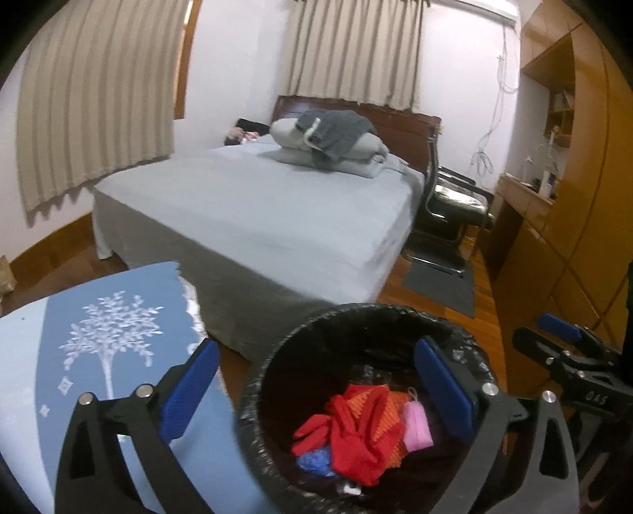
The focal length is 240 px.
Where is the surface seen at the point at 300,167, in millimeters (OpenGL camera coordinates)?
(-100, 655, -1460)

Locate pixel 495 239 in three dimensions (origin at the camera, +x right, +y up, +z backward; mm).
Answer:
(1511, 246, -1626)

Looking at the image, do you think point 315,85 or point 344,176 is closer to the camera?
point 344,176

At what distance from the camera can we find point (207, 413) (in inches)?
8.55

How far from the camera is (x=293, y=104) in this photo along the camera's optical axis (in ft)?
7.29

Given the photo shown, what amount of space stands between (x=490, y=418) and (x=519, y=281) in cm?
149.8

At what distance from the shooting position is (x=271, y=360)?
0.28 m

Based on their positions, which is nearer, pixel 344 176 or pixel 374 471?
pixel 374 471

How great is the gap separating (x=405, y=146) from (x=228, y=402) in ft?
7.64

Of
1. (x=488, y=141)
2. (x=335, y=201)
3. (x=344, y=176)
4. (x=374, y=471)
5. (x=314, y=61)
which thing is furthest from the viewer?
(x=314, y=61)

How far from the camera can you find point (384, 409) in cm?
30.0

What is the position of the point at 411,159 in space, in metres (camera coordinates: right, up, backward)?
(0.877, 1.009, -1.957)

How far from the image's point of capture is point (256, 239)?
62.5cm

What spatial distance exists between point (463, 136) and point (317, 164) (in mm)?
1527

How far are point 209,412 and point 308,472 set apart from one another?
156 mm

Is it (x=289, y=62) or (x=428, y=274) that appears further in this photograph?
(x=289, y=62)

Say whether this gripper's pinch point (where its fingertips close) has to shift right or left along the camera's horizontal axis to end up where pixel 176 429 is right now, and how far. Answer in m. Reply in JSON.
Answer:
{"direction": "left", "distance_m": 0.051}

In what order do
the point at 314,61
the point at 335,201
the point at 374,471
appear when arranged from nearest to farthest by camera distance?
the point at 374,471 < the point at 335,201 < the point at 314,61

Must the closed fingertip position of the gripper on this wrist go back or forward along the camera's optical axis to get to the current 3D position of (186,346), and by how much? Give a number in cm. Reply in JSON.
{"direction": "forward", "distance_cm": 15.6}

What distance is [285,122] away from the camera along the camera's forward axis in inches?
55.86

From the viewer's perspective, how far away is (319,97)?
81.83 inches

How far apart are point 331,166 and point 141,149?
5.591 ft

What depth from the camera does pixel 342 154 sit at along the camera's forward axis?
1.29 m

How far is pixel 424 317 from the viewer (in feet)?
1.16

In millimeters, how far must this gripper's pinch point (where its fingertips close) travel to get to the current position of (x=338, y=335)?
243

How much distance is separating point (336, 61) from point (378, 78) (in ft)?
1.62

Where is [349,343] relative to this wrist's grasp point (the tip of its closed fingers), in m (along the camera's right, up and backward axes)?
(0.054, -0.087, -0.247)
